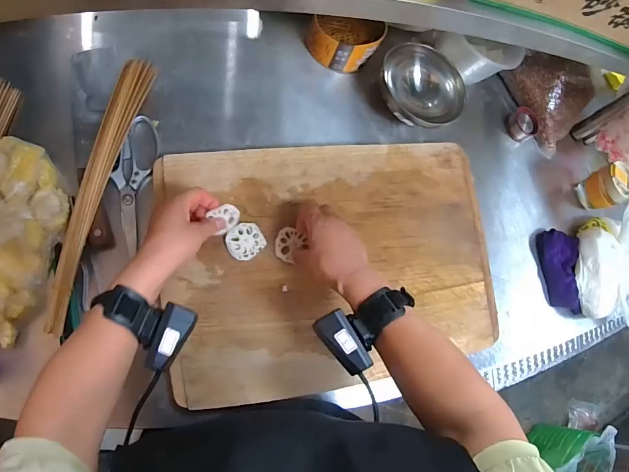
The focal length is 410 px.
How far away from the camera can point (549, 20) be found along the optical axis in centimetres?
39.4

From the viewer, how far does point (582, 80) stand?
26.28 inches

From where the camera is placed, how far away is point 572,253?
2.230ft

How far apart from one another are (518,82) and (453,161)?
273 mm

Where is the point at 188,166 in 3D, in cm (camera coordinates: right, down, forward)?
(-16.5, -8.8, 51.2)

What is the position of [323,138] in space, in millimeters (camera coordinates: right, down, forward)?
(14, -148, 611)

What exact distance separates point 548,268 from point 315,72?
0.55m

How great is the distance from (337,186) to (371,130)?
0.16 m

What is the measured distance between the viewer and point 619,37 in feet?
1.35

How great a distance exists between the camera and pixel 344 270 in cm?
42.7

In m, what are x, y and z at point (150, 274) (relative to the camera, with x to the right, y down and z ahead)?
(-0.157, 0.040, 0.372)

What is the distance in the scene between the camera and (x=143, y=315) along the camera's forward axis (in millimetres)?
354

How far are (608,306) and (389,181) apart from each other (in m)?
0.55

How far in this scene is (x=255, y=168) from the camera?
1.768 feet

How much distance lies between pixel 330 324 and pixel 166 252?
178mm

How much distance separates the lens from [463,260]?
59.8 centimetres

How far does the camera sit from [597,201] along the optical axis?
68.9cm
